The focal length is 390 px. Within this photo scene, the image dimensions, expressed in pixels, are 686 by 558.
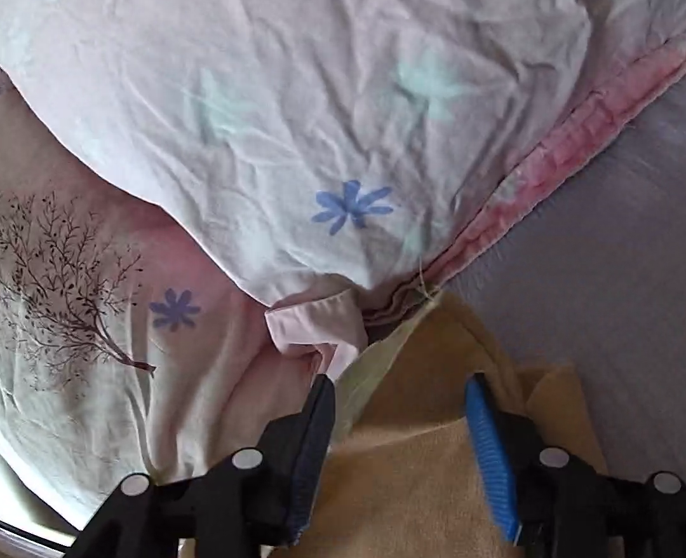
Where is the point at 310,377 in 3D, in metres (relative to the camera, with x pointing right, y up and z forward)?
(-0.019, -0.054, 0.210)

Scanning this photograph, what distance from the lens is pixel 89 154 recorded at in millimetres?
126

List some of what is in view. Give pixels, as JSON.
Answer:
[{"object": "small tan fleece garment", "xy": [404, 511]}]

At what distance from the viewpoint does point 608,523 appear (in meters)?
0.052

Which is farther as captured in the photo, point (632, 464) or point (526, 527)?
point (632, 464)

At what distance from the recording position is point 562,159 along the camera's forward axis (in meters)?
0.123

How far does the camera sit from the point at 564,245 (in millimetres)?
127

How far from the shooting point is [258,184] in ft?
0.389

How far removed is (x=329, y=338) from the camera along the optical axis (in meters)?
0.175

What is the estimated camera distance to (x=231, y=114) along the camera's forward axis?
9.9 cm

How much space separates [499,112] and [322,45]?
0.177 feet

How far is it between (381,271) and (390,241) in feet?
0.060

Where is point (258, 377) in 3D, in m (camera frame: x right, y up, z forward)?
(-0.048, -0.055, 0.213)

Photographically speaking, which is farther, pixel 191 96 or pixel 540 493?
pixel 191 96

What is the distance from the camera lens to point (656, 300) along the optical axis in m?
0.090

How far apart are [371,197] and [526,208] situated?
0.064 metres

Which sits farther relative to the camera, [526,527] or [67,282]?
[67,282]
